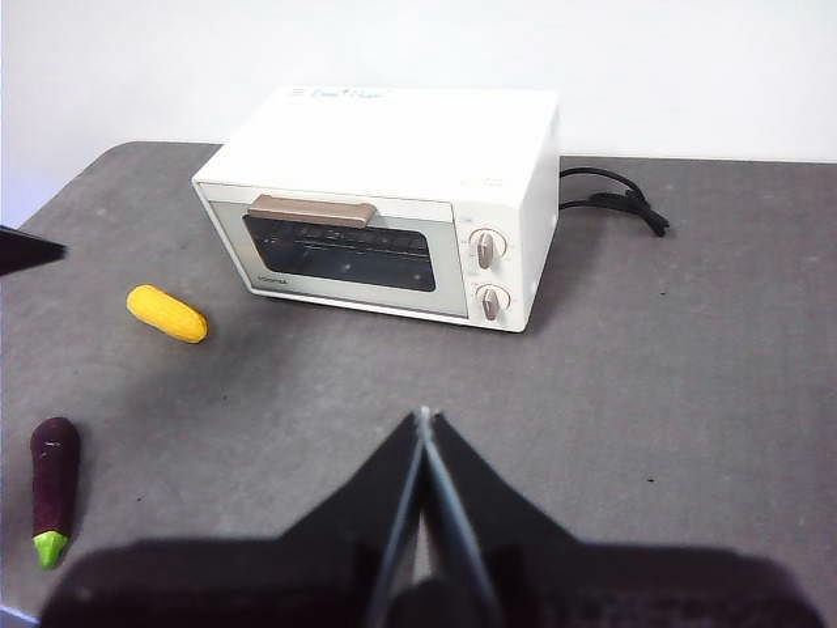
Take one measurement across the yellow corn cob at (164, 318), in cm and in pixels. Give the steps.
Real size ≈ 4.2 cm
Edges: (159, 329), (175, 299)
Apparent size = √((175 − 159)² + (329 − 299)²) = 34 px
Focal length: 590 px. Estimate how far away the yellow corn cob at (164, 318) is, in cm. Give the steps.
Distance = focal length × real size ÷ apparent size = 590 × 4.2 ÷ 34 = 72.9 cm
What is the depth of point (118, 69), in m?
1.026
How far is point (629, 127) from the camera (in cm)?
86.7
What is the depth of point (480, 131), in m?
0.613
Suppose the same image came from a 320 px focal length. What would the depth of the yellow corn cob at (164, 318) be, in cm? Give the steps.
Distance = focal length × real size ÷ apparent size = 320 × 4.2 ÷ 34 = 39.5 cm
